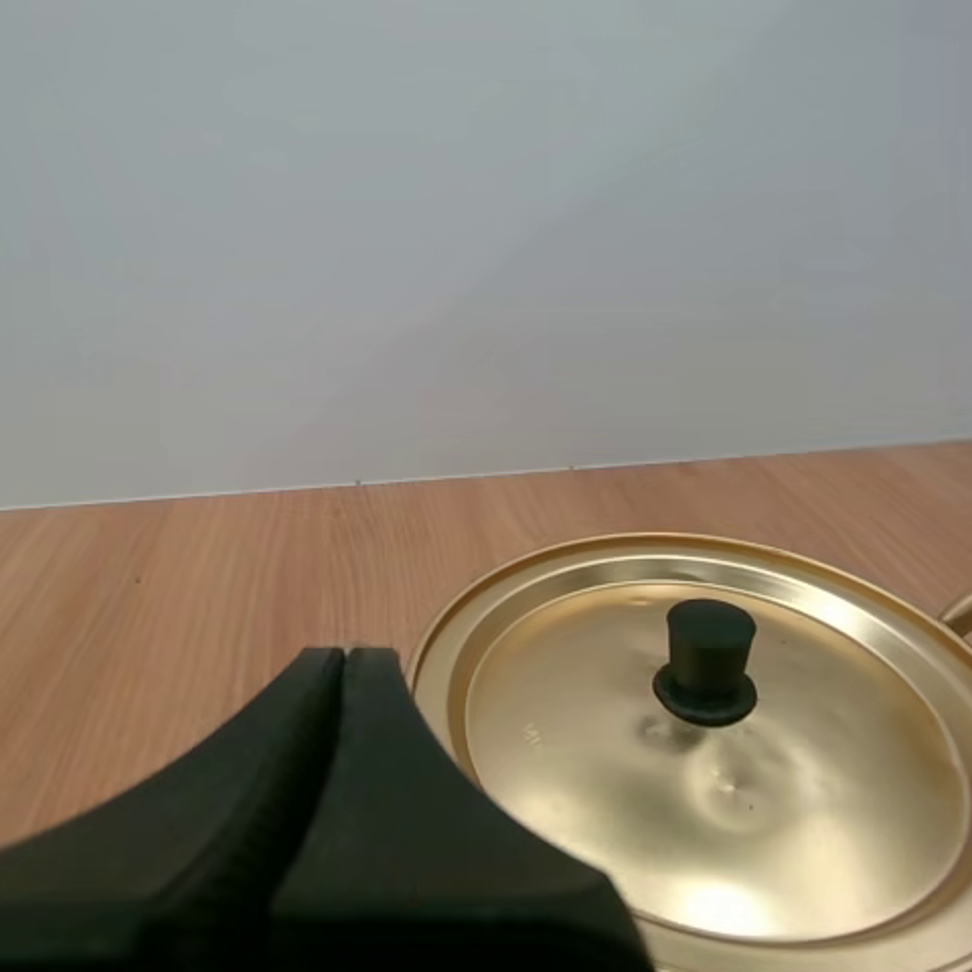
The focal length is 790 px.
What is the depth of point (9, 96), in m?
0.385
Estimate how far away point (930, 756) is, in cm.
20.6
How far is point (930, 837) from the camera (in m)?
0.186
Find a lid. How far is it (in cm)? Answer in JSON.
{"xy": [780, 754], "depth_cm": 20.6}
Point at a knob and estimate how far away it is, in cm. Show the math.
Pixel: (705, 687)
Endpoints: (705, 600), (705, 725)
Size in the image = 725 - 600 = 125 px
Real size ≈ 3.4 cm
Distance = focal length · real size / size in the image = 790 · 3.4 / 125 = 21.5 cm
